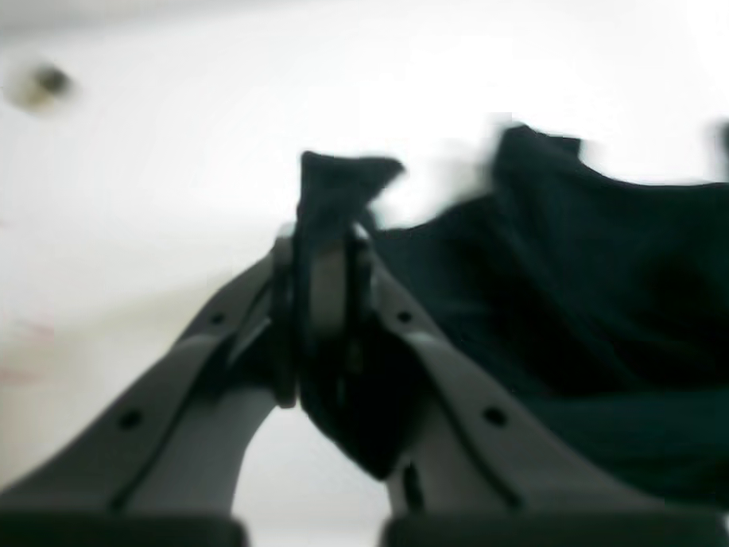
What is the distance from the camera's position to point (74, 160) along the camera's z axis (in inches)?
16.65

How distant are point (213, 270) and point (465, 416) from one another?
32.2 cm

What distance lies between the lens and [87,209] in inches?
15.37

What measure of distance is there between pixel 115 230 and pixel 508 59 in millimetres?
431

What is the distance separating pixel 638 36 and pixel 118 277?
570 millimetres

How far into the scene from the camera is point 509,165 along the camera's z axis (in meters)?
0.38

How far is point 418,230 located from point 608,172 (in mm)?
173

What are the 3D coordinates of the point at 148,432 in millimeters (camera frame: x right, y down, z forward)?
(-30, 22, 57)

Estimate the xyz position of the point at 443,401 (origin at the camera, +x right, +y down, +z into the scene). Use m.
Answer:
(0.012, 0.020, 0.069)

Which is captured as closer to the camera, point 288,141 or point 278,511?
point 278,511

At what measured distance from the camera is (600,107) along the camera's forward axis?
42.8 centimetres

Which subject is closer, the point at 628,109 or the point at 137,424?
the point at 137,424

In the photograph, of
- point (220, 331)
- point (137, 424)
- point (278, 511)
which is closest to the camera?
point (137, 424)

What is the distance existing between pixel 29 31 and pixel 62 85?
0.12m

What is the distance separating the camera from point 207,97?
465mm

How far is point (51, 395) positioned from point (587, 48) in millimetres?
594

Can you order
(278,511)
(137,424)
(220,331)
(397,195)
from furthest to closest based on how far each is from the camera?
(397,195)
(278,511)
(220,331)
(137,424)

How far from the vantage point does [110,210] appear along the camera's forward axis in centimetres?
38.9

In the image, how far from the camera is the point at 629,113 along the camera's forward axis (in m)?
0.42

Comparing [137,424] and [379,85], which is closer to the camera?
[137,424]

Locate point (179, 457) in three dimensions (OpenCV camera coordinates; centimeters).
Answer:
(-2.7, 2.7, 6.0)

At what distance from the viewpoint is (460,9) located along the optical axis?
521 mm

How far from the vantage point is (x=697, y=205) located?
1.192 ft
